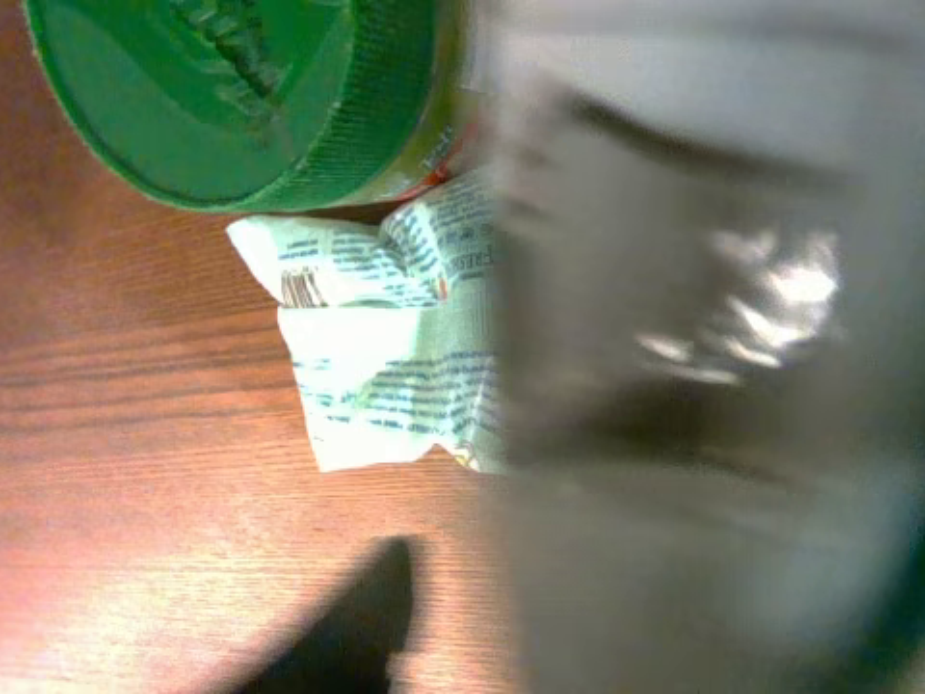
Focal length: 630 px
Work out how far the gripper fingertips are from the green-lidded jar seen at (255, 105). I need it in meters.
0.085 meters
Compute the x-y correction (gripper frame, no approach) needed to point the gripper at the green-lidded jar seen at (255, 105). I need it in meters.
left: 0.044 meters and up: 0.065 meters
